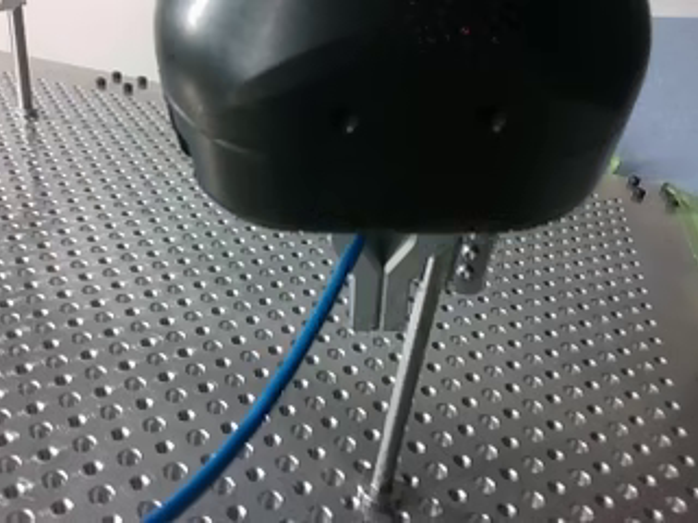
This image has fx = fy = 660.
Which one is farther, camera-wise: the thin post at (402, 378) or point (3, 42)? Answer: point (3, 42)
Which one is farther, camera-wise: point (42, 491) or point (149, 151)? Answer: point (149, 151)
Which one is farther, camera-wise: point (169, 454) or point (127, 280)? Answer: point (127, 280)
